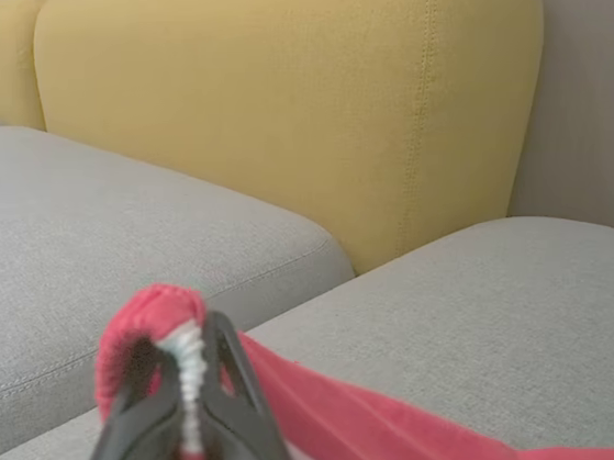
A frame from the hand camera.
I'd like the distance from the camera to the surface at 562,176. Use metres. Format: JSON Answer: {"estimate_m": 0.920}
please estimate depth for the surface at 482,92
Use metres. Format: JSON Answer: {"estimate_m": 0.754}
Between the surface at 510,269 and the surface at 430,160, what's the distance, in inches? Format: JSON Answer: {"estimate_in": 8.8}
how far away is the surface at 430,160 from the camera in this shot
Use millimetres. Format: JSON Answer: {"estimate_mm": 734}
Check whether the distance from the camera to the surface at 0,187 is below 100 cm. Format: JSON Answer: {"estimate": true}
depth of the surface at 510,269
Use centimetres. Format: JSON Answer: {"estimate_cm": 55.2}
